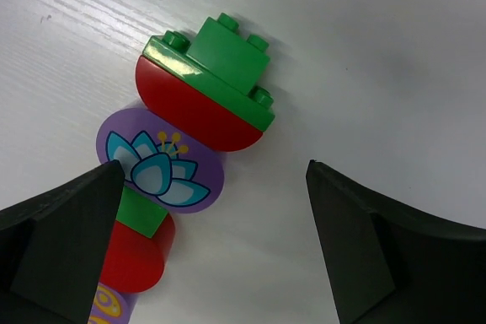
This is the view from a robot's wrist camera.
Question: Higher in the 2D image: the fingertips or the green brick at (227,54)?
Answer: The green brick at (227,54).

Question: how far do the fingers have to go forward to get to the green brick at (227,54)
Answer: Roughly 3 cm.

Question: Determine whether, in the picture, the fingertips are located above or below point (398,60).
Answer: Below.

